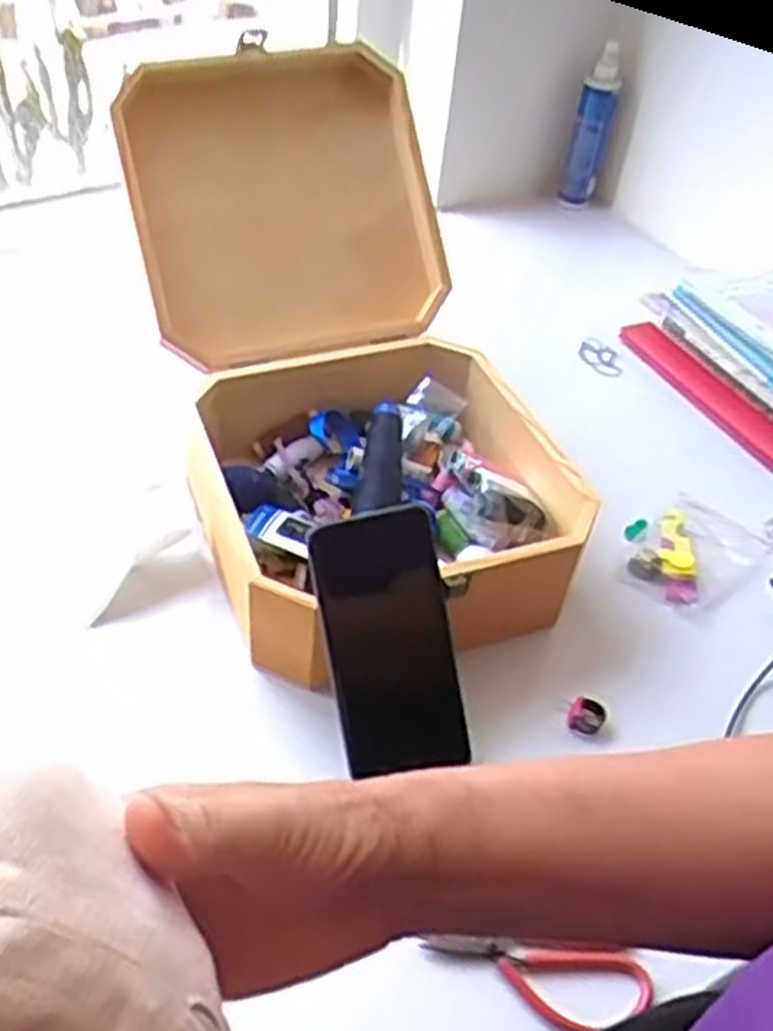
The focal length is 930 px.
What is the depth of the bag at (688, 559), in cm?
70.4
